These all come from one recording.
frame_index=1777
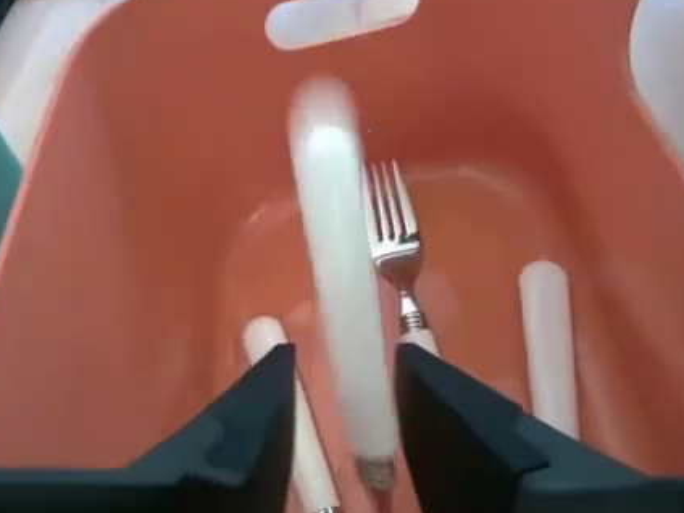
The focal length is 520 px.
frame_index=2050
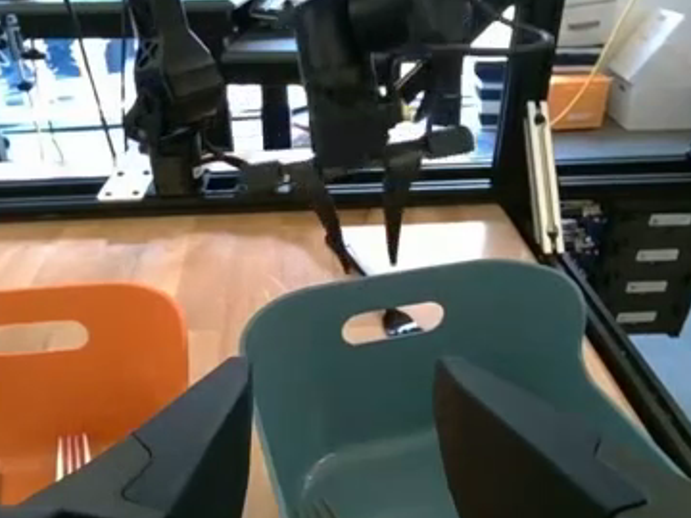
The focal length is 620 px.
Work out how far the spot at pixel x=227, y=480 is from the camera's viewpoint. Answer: 7.9 cm.
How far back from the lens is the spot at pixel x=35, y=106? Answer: 246.0 cm.
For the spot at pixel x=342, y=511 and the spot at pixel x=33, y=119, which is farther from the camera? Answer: The spot at pixel x=33, y=119.
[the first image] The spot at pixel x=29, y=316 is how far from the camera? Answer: 12.9 cm.
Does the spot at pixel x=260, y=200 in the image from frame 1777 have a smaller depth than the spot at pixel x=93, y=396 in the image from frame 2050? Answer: Yes.
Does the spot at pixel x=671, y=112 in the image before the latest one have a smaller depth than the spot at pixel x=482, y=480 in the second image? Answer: No.
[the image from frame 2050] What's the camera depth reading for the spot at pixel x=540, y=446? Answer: 7.4 cm.
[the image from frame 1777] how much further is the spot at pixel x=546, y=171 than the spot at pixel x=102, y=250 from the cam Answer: 7.1 cm.
